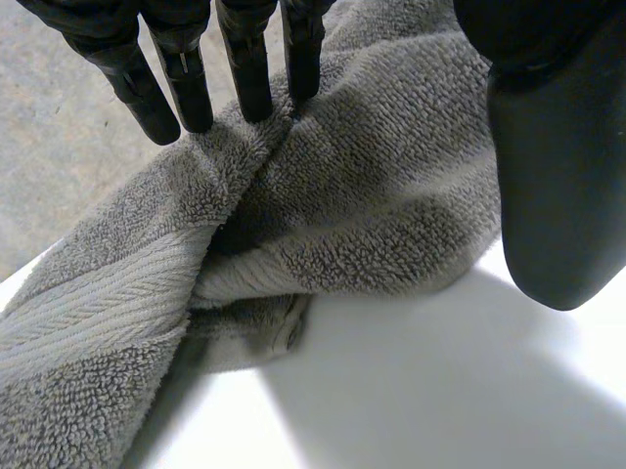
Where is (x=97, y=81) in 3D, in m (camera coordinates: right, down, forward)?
(-0.333, -0.240, 0.585)

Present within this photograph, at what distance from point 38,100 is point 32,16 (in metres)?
0.111

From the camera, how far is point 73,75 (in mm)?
570

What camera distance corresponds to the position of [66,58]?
0.559m

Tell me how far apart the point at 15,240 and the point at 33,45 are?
0.967 ft

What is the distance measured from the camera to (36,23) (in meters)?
0.534

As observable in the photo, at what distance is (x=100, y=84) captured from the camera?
0.587m

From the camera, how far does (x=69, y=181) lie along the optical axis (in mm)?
610

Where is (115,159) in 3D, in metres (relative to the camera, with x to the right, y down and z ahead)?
(-0.326, -0.129, 0.629)

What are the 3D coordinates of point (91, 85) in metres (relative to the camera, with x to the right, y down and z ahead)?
(-0.341, -0.234, 0.583)

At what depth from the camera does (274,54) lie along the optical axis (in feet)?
2.248

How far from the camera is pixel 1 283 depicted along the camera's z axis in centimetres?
60.2

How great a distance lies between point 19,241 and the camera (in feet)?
1.985

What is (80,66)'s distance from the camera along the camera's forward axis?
0.570m
